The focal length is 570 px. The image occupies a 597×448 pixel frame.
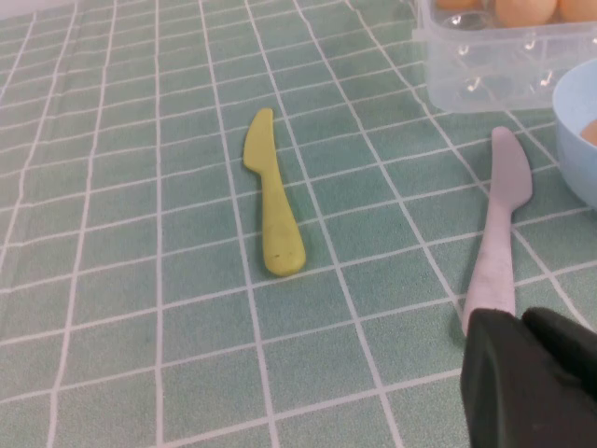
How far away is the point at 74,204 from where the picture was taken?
371 millimetres

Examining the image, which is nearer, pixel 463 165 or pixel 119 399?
pixel 119 399

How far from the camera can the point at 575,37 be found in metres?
0.34

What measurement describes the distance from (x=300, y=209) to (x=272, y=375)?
0.11 m

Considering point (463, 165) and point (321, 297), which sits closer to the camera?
point (321, 297)

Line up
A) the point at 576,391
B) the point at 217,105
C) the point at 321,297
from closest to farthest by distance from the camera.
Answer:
the point at 576,391, the point at 321,297, the point at 217,105

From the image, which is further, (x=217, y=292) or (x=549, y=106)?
(x=549, y=106)

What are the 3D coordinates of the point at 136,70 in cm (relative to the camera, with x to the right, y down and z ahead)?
(-14.6, -14.2, 50.9)

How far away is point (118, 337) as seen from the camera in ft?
0.92

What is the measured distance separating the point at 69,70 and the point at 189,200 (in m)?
0.26

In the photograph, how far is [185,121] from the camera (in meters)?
0.43

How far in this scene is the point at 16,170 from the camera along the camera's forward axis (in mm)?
412

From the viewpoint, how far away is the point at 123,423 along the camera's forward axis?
245mm

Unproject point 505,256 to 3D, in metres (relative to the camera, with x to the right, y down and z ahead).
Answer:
(0.099, 0.013, 0.275)

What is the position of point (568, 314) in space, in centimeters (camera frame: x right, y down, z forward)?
(11.8, 3.7, 25.1)

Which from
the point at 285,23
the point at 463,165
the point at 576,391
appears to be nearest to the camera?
the point at 576,391

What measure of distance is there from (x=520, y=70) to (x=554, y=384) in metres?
0.33

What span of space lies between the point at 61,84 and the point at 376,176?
322mm

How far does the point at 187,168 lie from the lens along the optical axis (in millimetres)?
382

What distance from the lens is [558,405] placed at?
7.5cm

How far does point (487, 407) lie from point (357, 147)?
0.28 meters

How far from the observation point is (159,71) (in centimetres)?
50.1

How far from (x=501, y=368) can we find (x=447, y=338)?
168 mm
